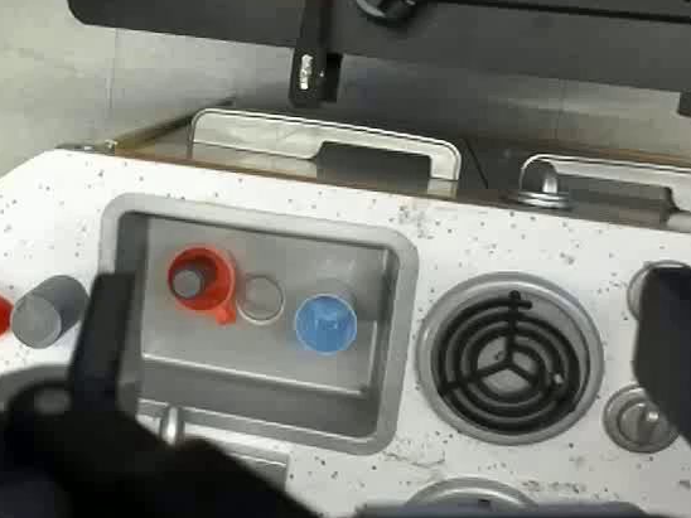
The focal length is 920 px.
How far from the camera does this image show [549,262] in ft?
2.292

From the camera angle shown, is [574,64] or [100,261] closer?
[574,64]

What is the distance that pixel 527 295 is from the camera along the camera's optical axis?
69.6 cm

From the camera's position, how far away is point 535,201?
2.356 ft

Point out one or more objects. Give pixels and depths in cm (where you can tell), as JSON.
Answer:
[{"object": "sink", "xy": [237, 369], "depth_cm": 81.4}, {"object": "blue cup", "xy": [328, 325], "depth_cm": 71.8}, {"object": "pale ring", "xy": [261, 299]}]

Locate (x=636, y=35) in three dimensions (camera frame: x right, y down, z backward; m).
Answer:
(0.163, -0.127, -0.542)

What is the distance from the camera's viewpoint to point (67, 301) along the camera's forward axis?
2.326ft

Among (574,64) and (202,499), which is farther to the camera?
(574,64)

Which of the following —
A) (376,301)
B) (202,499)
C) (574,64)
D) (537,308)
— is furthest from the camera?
(376,301)

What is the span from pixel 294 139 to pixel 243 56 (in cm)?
47.5

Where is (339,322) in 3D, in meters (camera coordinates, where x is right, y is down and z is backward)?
(-0.006, 0.048, -0.718)

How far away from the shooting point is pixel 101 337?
0.418 feet

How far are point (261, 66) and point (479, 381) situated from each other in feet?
2.269

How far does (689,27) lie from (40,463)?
1.688ft

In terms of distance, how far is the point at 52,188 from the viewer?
29.21 inches

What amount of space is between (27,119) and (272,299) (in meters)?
0.715

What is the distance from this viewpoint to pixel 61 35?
128.9 centimetres

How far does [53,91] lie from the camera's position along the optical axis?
131.0 centimetres
